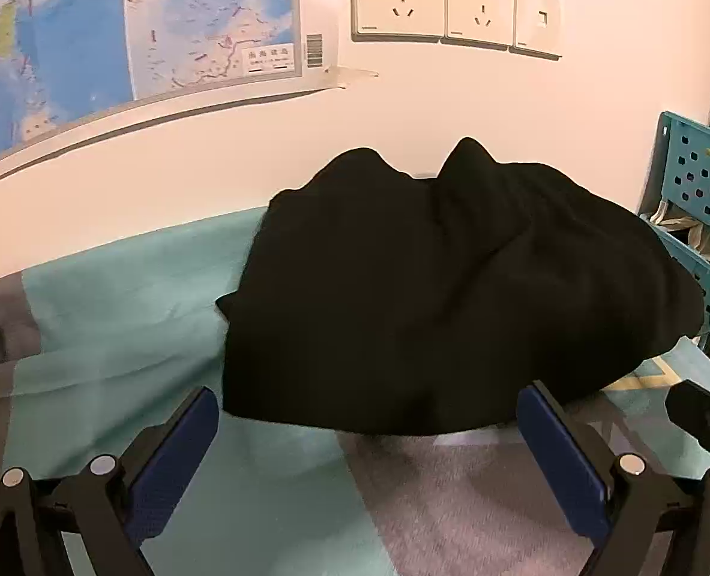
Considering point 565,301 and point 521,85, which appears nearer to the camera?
point 565,301

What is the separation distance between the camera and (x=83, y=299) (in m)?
0.26

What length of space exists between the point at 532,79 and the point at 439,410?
354mm

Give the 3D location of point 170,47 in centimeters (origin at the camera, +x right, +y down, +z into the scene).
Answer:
(-13.6, -17.5, 20.0)

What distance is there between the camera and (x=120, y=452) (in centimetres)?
15.9

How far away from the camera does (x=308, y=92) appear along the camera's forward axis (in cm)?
26.2

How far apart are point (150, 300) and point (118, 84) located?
178 millimetres

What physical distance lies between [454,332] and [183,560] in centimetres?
17.3

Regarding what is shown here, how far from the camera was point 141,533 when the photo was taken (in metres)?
0.06

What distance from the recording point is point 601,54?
31.6cm

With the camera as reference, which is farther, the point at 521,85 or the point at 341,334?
the point at 521,85

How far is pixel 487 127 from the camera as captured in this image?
1.099 ft

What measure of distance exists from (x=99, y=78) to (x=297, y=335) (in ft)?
0.80

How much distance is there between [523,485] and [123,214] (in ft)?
1.11

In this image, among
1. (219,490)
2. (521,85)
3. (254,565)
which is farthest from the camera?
(521,85)

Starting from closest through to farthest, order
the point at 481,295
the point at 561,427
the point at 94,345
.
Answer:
the point at 561,427, the point at 481,295, the point at 94,345

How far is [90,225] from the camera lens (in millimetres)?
250

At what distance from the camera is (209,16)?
0.20 m

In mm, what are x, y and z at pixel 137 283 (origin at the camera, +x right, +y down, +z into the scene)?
(-184, -3, 272)

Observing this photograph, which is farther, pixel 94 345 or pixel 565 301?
pixel 94 345

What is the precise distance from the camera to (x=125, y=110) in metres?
0.21

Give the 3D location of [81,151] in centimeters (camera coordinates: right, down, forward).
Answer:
(-21.6, -10.6, 21.5)

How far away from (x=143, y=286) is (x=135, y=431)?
14.3cm
